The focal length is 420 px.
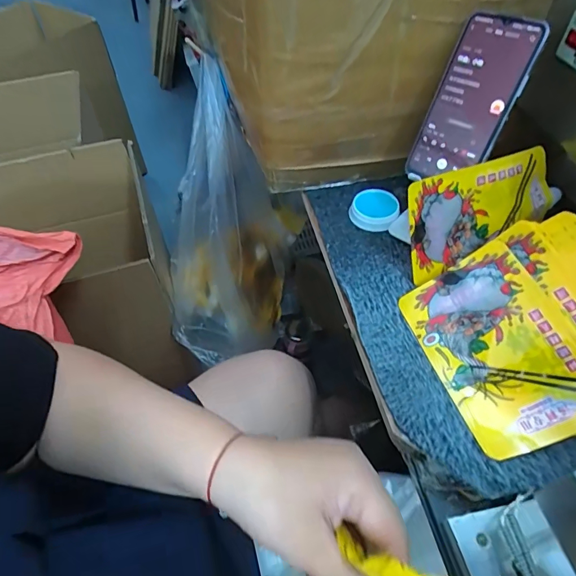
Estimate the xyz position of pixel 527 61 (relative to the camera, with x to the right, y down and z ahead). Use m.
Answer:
(0.218, -0.207, 0.388)

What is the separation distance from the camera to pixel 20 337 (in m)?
0.348

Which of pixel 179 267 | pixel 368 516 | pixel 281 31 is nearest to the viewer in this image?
pixel 368 516

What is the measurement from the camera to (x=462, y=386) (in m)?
0.395

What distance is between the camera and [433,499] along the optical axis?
1.188ft

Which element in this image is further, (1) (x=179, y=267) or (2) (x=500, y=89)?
(1) (x=179, y=267)

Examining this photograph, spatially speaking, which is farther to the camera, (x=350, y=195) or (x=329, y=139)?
(x=350, y=195)

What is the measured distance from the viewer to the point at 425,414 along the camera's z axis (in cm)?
38.3

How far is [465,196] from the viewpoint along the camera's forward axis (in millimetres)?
437

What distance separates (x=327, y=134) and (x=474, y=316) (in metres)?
0.267

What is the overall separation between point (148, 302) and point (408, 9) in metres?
0.559

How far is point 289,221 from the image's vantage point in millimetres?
885

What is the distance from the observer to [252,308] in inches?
34.66

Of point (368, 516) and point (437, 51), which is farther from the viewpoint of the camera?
point (437, 51)

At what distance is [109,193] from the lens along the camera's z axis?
3.066 feet

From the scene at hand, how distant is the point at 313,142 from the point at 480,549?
1.434ft

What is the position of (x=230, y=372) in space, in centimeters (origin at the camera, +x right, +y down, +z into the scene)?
(-7.6, 11.1, 54.6)

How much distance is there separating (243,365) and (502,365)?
304 millimetres

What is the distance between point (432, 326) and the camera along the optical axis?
427 millimetres

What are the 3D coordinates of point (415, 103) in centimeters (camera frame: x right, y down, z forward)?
(14.3, -20.9, 47.6)

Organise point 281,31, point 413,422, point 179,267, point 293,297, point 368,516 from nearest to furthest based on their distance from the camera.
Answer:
point 368,516 < point 413,422 < point 281,31 < point 179,267 < point 293,297

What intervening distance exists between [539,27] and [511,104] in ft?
0.211

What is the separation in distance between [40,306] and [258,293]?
1.471 ft
